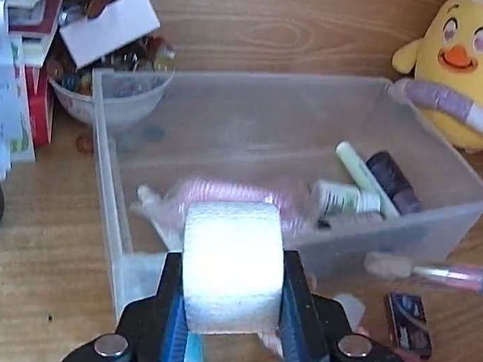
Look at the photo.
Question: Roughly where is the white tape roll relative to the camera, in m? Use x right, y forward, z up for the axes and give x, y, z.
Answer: 0.000, 0.105, -0.028

